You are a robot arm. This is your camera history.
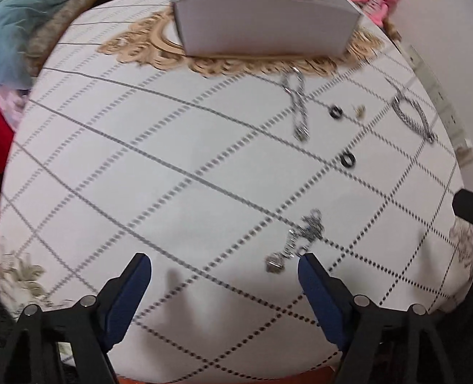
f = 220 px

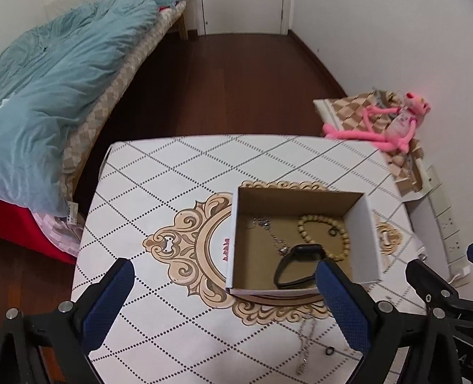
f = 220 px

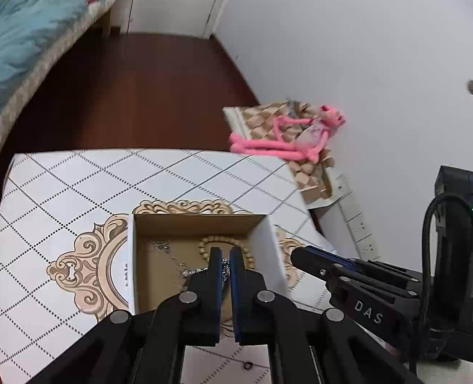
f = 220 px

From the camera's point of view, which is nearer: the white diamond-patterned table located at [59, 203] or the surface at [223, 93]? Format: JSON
{"estimate": "white diamond-patterned table located at [59, 203]"}

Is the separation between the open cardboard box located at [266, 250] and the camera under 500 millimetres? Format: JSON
{"estimate": true}

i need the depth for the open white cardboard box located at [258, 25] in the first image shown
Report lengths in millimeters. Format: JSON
{"estimate_mm": 165}

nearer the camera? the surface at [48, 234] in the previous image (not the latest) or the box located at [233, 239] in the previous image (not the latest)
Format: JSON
{"estimate": "box located at [233, 239] in the previous image (not the latest)"}

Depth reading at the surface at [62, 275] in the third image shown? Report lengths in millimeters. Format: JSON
{"estimate_mm": 210}

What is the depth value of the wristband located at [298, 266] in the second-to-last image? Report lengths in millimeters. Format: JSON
{"estimate_mm": 281}

